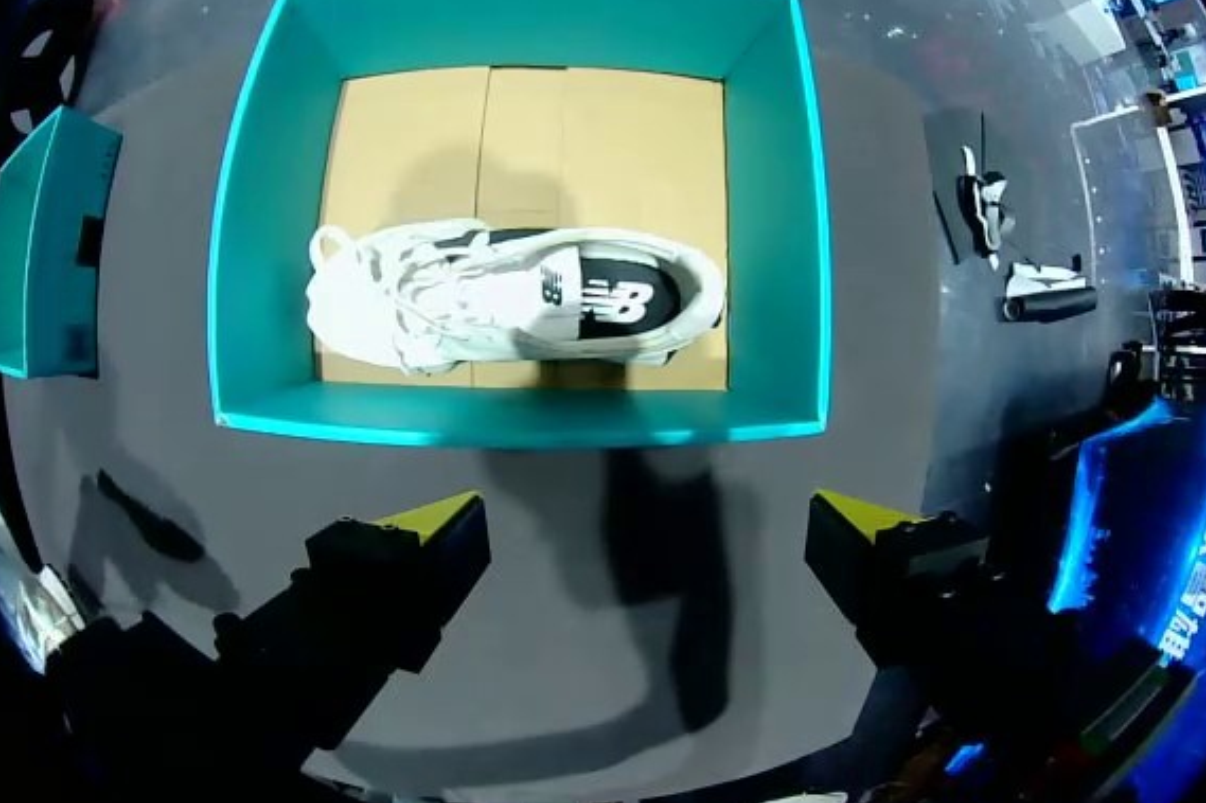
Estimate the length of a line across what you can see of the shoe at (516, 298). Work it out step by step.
Real size ≈ 7.3 cm
Opposite edges: (516, 232), (516, 359)
Apparent size = 359 - 232 = 127 px
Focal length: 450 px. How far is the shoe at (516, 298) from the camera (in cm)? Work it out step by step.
Depth = focal length * real size / apparent size = 450 * 7.3 / 127 = 25.9 cm
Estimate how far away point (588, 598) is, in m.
0.363
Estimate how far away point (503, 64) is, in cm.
32.1
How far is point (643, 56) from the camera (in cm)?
32.4
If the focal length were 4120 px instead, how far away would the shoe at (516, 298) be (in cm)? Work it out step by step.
Depth = focal length * real size / apparent size = 4120 * 7.3 / 127 = 236.8 cm
